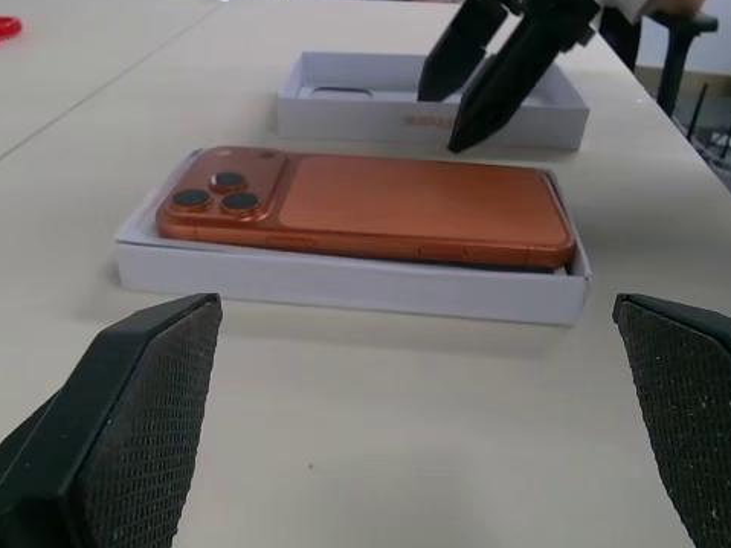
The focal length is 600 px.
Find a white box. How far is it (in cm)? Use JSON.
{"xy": [330, 86], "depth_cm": 43.3}
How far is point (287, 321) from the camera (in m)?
0.222
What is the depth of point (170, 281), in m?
0.232
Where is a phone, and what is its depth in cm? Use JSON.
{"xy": [463, 212], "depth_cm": 24.1}
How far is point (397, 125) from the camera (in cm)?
35.5
